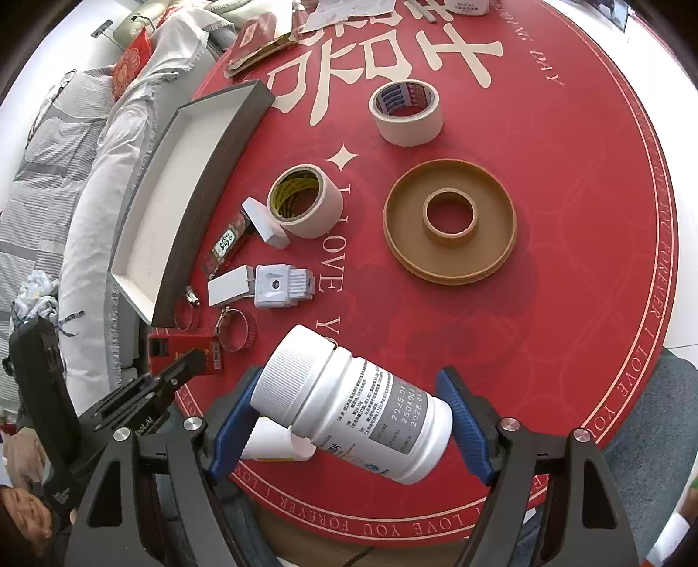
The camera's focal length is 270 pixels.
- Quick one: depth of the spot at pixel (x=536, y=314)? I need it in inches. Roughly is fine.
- roughly 5 inches
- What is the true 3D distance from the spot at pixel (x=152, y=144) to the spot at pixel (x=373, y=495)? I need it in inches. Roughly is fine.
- roughly 49 inches
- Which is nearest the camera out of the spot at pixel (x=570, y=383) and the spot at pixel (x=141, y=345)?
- the spot at pixel (x=570, y=383)
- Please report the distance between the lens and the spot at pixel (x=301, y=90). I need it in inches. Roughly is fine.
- roughly 9 inches
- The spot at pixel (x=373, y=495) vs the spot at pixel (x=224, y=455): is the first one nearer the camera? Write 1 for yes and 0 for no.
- 0
